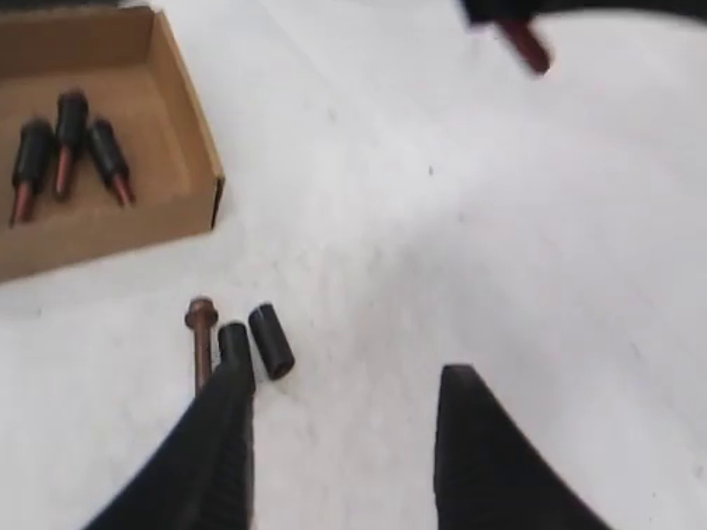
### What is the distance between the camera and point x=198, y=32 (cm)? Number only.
45.4

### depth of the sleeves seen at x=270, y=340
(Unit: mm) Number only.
340

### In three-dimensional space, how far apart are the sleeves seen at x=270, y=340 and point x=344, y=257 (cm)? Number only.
7.2

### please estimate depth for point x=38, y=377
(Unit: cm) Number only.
31.2

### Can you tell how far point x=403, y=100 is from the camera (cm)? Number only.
46.9

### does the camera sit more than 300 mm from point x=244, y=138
yes

